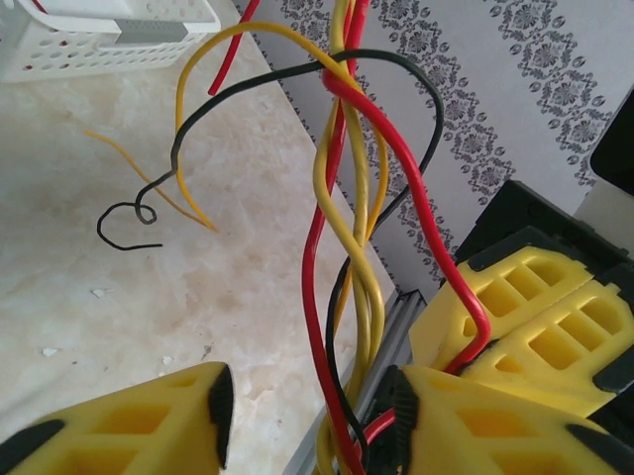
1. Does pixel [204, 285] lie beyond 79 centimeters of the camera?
no
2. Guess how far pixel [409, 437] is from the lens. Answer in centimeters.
The depth is 8 centimeters.
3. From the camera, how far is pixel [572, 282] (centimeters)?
Estimated at 12 centimeters.
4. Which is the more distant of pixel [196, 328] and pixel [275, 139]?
That's pixel [275, 139].
